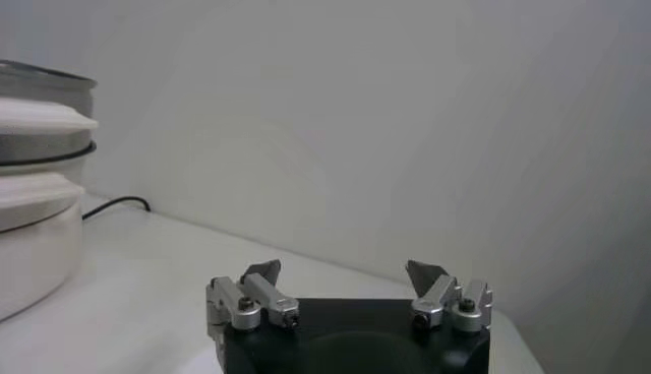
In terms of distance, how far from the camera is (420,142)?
50.1cm

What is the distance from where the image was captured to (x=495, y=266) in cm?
51.3

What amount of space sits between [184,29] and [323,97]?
26.0 centimetres

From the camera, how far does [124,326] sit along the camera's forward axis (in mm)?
320

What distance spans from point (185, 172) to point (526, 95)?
55.0 cm

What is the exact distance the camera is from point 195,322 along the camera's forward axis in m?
0.343

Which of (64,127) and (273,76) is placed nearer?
(64,127)

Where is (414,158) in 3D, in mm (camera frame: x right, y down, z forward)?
(128, -49, 507)

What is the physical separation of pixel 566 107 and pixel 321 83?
340 millimetres

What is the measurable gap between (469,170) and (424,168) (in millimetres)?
64

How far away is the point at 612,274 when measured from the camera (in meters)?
0.478

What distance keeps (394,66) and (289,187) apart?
9.74 inches

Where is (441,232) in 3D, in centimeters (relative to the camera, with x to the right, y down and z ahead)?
(17.4, 6.4, 52.0)

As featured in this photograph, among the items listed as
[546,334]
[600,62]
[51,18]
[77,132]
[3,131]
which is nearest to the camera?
[3,131]

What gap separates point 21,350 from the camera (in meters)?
0.272

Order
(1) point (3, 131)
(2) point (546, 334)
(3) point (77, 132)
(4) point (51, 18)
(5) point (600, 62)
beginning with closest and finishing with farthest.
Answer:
(1) point (3, 131) → (3) point (77, 132) → (5) point (600, 62) → (2) point (546, 334) → (4) point (51, 18)

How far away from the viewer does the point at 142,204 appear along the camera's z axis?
2.047 feet

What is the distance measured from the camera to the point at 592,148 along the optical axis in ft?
1.484

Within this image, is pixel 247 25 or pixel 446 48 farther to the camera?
pixel 247 25

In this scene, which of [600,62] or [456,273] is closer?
[600,62]

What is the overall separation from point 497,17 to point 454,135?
0.163m

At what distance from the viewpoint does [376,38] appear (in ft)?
1.595

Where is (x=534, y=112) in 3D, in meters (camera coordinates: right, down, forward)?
(0.282, -0.108, 0.459)
